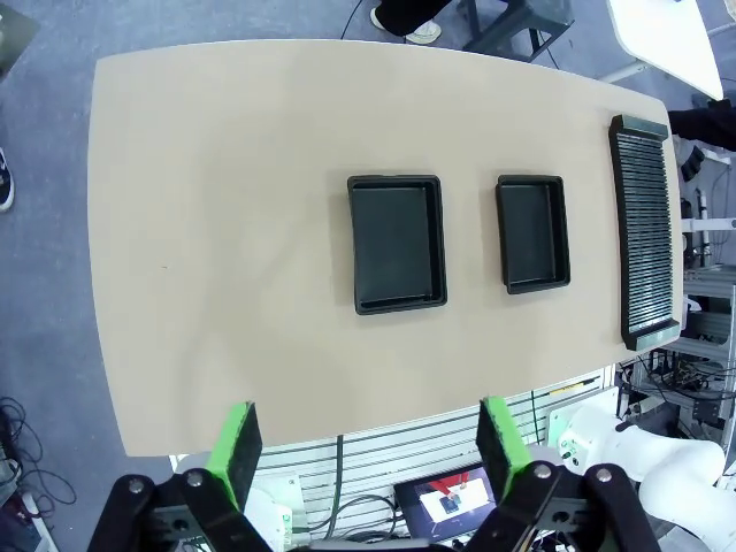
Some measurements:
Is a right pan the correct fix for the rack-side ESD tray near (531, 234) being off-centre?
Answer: yes
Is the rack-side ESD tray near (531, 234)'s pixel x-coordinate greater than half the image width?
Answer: yes
